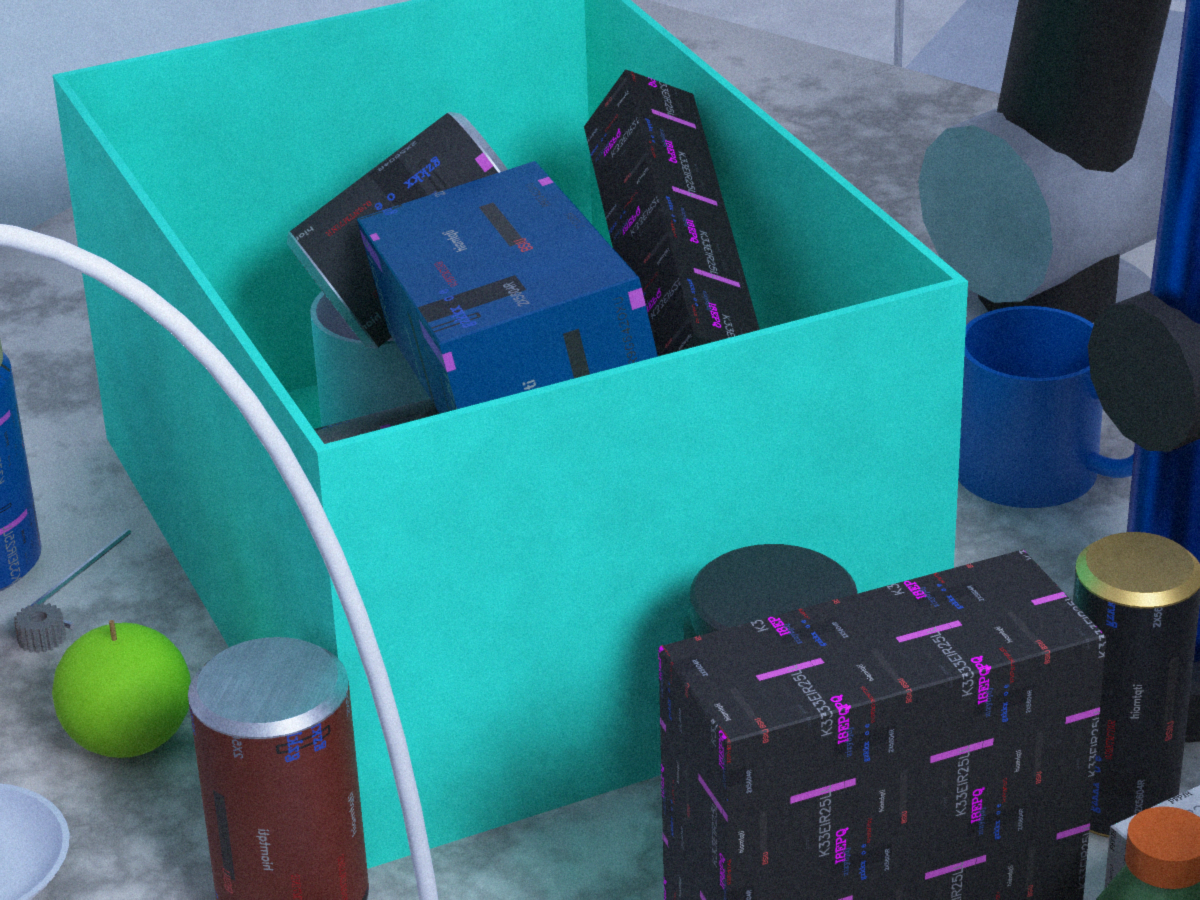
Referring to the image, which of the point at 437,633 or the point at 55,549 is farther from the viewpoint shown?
the point at 55,549

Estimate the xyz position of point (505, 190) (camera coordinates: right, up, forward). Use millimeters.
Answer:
(-46, 126, 1338)

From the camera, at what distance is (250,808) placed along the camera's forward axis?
1.128 metres

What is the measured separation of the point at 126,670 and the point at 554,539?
223 mm

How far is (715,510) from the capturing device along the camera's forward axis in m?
1.199

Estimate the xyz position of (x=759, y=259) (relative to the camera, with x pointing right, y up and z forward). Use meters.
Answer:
(0.080, 0.096, 1.382)

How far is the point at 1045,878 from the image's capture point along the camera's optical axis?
3.487 ft

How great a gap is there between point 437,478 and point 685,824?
189mm

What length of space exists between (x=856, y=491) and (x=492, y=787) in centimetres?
20.9

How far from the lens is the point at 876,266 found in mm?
1264

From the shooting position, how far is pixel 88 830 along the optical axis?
48.92 inches

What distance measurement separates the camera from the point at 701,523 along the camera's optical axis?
1.199m

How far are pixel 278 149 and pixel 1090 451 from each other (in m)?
0.460

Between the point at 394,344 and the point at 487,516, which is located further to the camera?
the point at 394,344

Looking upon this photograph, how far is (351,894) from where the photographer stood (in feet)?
3.847

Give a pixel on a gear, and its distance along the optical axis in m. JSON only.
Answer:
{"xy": [39, 627], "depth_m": 1.351}

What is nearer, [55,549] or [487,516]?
[487,516]

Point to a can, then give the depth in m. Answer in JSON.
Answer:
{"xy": [279, 773], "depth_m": 1.118}

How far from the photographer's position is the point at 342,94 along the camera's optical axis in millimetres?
1475
